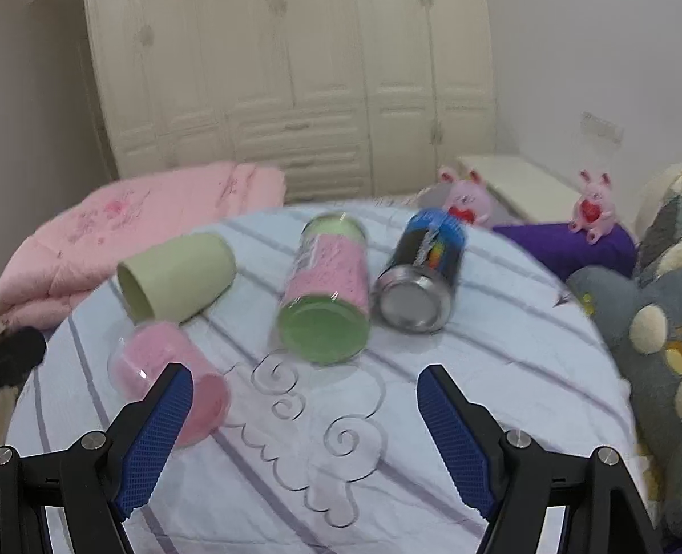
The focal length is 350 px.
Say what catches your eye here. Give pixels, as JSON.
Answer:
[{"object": "grey plush", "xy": [681, 367]}]

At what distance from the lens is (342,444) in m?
0.198

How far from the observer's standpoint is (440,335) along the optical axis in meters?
0.273

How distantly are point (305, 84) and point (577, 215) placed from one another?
5.068 feet

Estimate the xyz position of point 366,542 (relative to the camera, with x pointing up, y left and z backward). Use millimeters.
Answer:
(-136, -17, -143)

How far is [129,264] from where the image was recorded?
0.861ft

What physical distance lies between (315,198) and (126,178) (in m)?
1.230

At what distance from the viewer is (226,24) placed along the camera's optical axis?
1474 millimetres

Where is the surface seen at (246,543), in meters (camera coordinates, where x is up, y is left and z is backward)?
(-0.142, 0.046, -0.142)

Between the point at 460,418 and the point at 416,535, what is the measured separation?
11.2cm

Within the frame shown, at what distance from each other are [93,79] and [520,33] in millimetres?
3557

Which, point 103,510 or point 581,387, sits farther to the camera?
point 581,387

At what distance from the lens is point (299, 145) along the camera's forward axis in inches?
74.26

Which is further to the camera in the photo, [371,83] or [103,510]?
[371,83]

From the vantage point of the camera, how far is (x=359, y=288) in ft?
0.822

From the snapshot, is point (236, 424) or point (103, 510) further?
point (236, 424)

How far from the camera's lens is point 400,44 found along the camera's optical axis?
5.241ft

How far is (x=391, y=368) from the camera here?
24.9 cm
